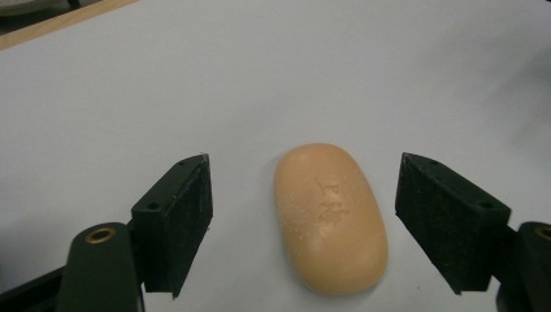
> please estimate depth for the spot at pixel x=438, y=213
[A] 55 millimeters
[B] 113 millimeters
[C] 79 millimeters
C
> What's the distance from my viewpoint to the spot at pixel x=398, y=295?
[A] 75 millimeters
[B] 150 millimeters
B
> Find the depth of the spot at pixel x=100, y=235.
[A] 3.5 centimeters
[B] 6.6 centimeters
B
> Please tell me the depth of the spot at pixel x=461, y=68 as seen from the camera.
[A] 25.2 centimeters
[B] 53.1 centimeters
A
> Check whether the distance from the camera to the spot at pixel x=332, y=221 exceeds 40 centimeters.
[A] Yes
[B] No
B
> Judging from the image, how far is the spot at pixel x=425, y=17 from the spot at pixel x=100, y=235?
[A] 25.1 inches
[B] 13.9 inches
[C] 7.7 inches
B
